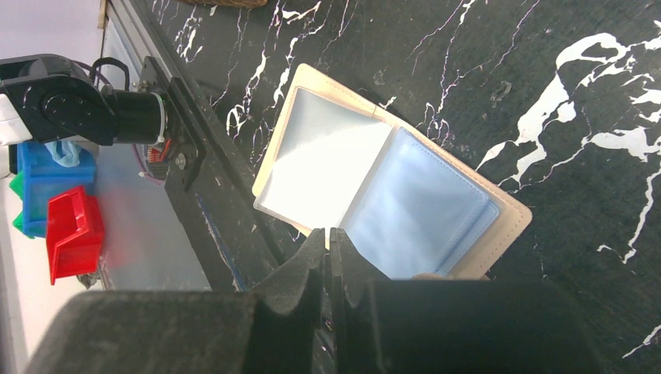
Prompt: Range to the surface at [213, 264]? Tell me briefly.
Response: Approximately 37.1 cm.

Prompt: Which one is more distant from the lens: the surface at [260, 238] or the surface at [97, 176]? Answer in a sentence.
Response: My answer is the surface at [97, 176].

Prompt: Distance from camera to the surface at [78, 35] minus distance to the surface at [574, 230]: what is it? Tell me briefly.
Response: Estimated 43.6 cm.

